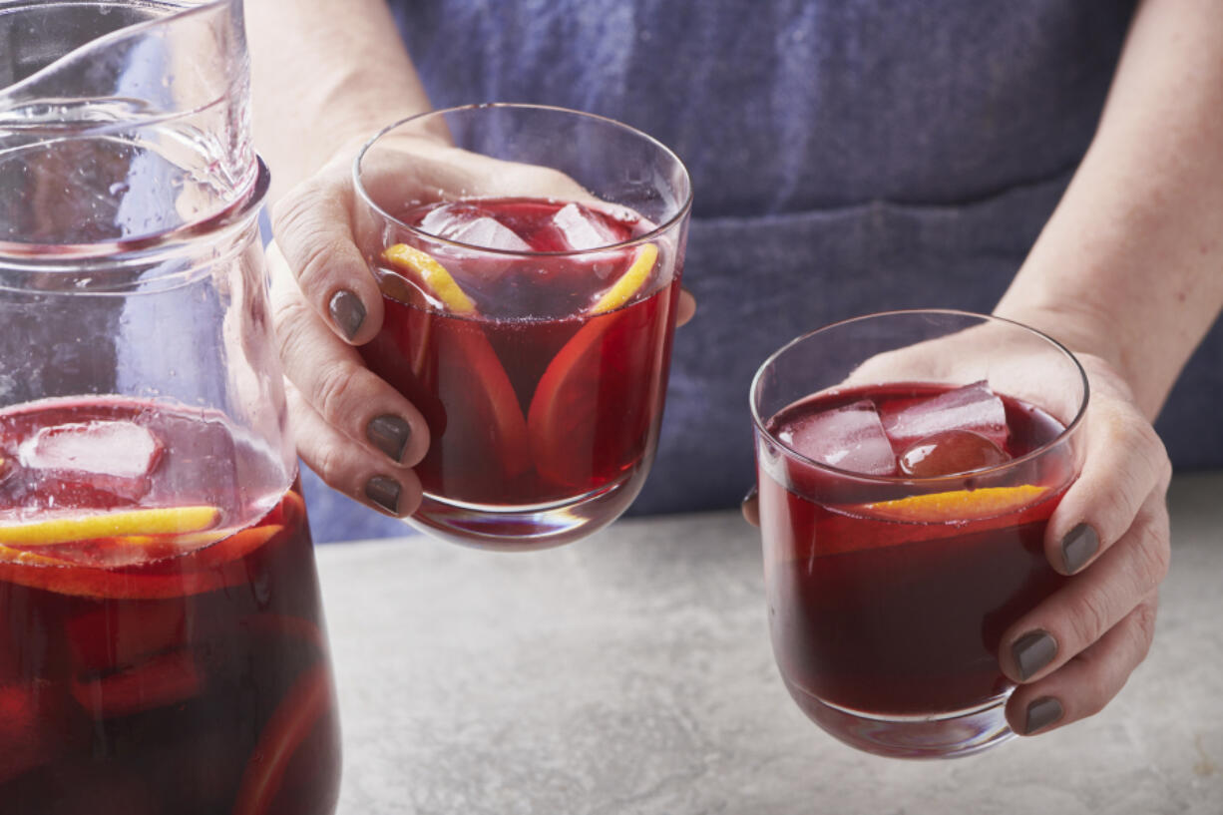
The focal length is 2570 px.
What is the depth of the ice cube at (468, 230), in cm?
67.5
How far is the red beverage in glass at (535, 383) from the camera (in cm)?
66.0
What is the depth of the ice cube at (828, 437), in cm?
66.9
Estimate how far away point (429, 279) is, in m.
0.649
